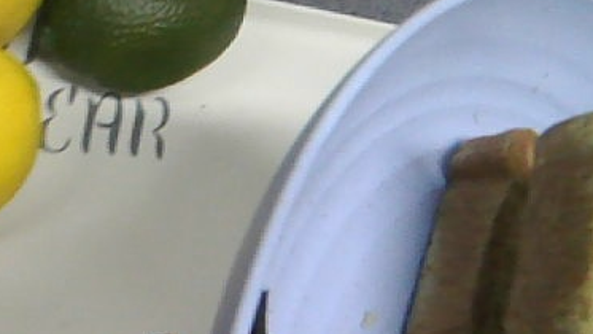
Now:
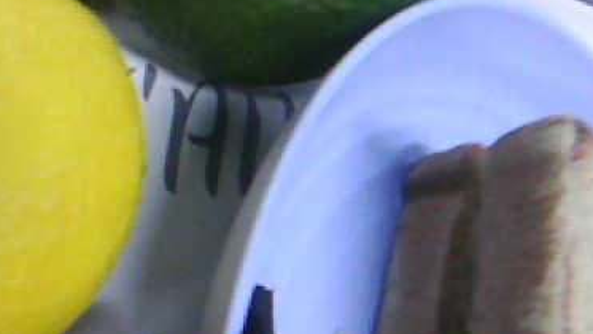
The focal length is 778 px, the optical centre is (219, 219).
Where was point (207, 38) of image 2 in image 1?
[95, 68]
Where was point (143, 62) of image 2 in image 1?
[68, 84]
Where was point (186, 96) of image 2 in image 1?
[95, 102]
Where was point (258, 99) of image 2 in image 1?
[143, 102]
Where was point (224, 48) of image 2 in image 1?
[105, 72]
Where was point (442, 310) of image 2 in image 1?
moved
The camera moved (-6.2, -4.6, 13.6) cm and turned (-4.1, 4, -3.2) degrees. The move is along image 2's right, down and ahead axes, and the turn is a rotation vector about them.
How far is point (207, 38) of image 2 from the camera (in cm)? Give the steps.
Same point in image 1: (95, 68)
Lens distortion: small
Corrected for the turn = (95, 68) rotated by (4.1, -4, 3.2) degrees = (46, -2)
Parallax in x = 46 - 207 = -161 px
Pixels from centre = 46 - 219 = -173 px
Depth = (focal length * move right - pixels from centre * move ahead) / parallax = (778 * (-6.2) - (-173) * 13.6) / (-161) = (-4823.6 - (-2352.8)) / (-161) = -2470.8 / (-161) = 15.3 cm
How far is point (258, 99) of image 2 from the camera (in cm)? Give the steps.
Same point in image 1: (143, 102)
Lens distortion: small
Corrected for the turn = (143, 102) rotated by (4.1, -4, 3.2) degrees = (95, 37)
Parallax in x = 95 - 258 = -163 px
Pixels from centre = 95 - 219 = -124 px
Depth = (focal length * move right - pixels from centre * move ahead) / parallax = (778 * (-6.2) - (-124) * 13.6) / (-163) = (-4823.6 - (-1686.4)) / (-163) = -3137.2 / (-163) = 19.2 cm
